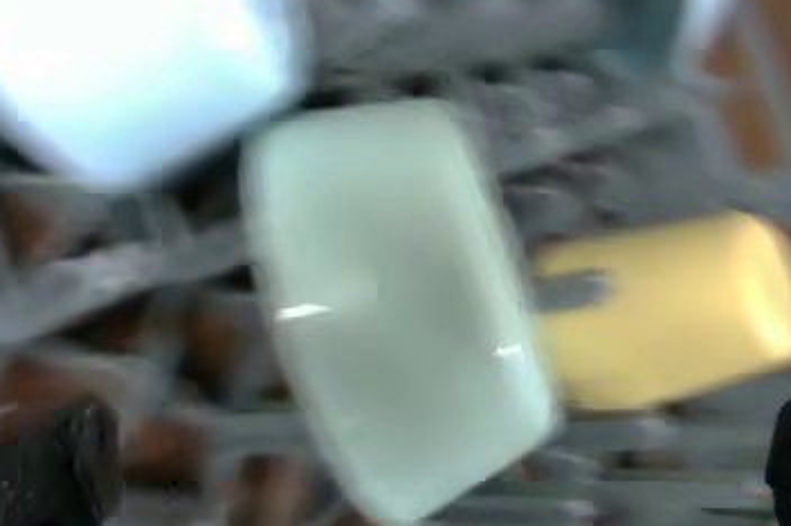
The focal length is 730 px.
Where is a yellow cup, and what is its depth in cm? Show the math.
Position in the image: (675, 313)
Edges: (661, 225), (694, 397)
Size in the image = sqrt((694 - 661)**2 + (397 - 225)**2) = 175 px
Physical size ~ 7.0 cm
Distance from the camera = focal length * physical size / size in the image = 730 * 7.0 / 175 = 29.2 cm
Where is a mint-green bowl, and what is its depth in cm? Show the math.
Position in the image: (394, 302)
Edges: (331, 111), (464, 491)
Size in the image = sqrt((464 - 331)**2 + (491 - 111)**2) = 403 px
Physical size ~ 9.7 cm
Distance from the camera = focal length * physical size / size in the image = 730 * 9.7 / 403 = 17.6 cm
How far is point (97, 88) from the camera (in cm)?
14.6
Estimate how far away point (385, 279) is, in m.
0.160
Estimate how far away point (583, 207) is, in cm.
38.2
